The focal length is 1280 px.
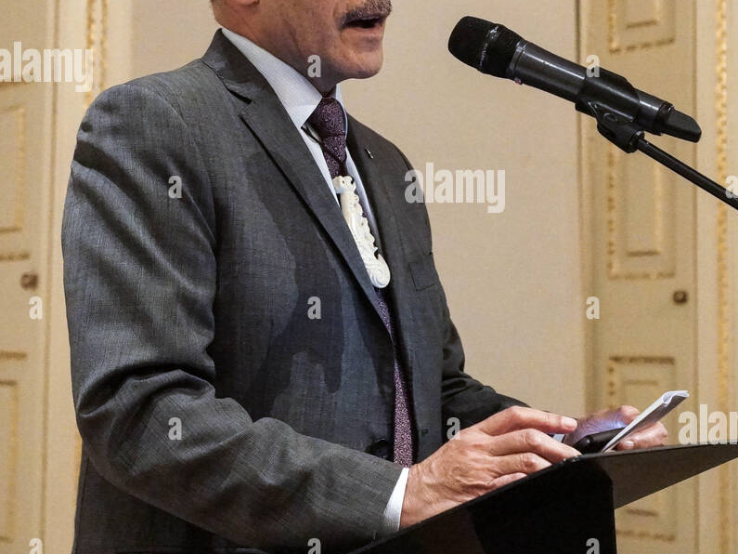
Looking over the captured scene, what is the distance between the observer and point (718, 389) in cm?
384

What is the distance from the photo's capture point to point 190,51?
3.58 meters

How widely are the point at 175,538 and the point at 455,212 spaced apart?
2344mm

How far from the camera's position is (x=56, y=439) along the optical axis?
349cm

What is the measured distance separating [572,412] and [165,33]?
1.74m

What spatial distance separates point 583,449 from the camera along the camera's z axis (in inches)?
60.0

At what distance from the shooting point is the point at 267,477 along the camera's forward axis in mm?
1518

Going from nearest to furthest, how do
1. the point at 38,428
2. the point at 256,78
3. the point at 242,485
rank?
the point at 242,485 < the point at 256,78 < the point at 38,428

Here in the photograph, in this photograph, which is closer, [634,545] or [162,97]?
[162,97]

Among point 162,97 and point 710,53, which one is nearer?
point 162,97

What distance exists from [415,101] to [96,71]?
3.11ft

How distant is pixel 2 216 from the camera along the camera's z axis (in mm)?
3691

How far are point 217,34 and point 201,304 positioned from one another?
535 millimetres

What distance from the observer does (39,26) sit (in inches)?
140

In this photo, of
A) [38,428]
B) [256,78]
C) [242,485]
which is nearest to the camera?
[242,485]

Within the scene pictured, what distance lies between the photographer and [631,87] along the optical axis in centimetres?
165

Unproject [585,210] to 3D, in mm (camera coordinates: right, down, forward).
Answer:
(702, -215, 4117)

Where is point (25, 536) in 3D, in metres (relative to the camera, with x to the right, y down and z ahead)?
(-0.92, 0.69, 3.52)

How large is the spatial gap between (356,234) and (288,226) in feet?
0.52

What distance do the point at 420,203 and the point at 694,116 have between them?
1.99m

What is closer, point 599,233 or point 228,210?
point 228,210

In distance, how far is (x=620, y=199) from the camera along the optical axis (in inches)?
160

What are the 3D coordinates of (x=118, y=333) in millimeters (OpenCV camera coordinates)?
(-303, 68, 1578)
